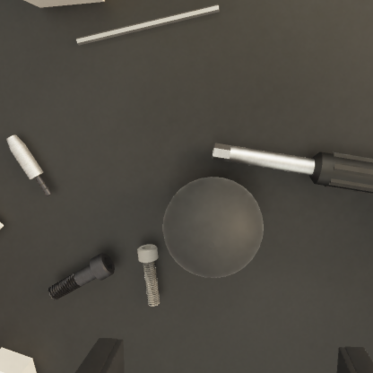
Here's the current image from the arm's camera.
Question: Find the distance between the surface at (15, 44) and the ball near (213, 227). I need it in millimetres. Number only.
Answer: 159

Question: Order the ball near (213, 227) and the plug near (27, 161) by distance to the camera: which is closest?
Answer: ball

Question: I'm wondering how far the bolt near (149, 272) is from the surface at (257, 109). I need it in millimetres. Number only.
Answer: 121

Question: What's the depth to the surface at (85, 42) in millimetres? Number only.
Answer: 243

